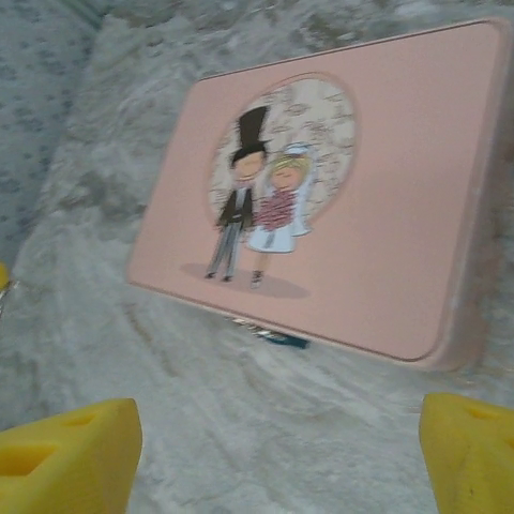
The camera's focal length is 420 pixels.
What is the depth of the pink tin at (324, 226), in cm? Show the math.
Actual size ≈ 17.5 cm
Opposite edges: (299, 335), (368, 44)
Size in the image = √((368 - 299)² + (335 - 44)²) = 299 px
Depth = focal length · actual size / size in the image = 420 · 17.5 / 299 = 24.6 cm
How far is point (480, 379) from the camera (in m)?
0.24
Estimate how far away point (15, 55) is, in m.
0.70
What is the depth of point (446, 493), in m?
0.08
